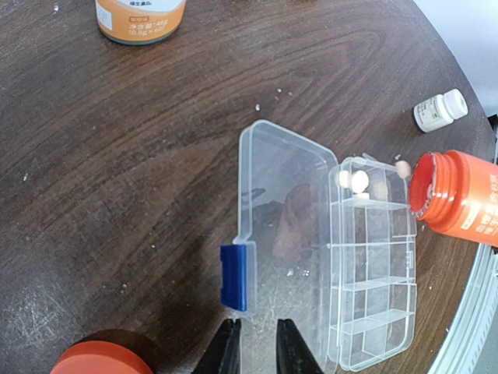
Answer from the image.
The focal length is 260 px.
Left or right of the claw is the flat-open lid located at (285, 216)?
Right
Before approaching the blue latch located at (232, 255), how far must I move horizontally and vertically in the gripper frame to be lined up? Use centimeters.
Left: 1.0 centimeters, up: 2.8 centimeters
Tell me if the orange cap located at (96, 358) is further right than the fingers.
No
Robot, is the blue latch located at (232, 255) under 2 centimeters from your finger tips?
No
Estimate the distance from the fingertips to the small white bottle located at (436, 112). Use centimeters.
23.0 centimeters
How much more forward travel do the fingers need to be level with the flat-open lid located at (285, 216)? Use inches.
2.3 inches
